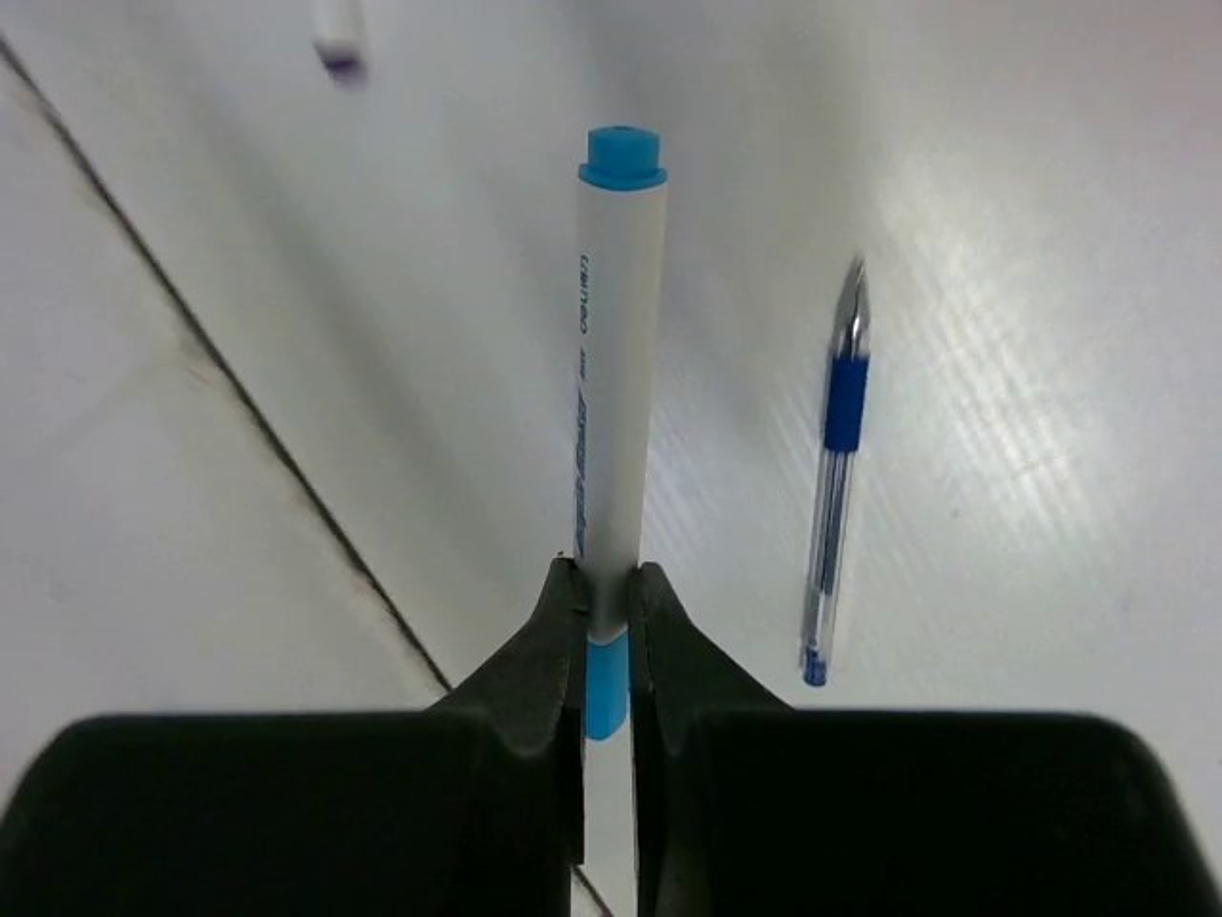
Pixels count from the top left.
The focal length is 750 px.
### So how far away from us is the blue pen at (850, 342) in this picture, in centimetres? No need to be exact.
It's about 21 cm away.

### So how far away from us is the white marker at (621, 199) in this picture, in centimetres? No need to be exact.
It's about 10 cm away.

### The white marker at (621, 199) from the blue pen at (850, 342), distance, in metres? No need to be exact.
About 0.13 m, straight-line.

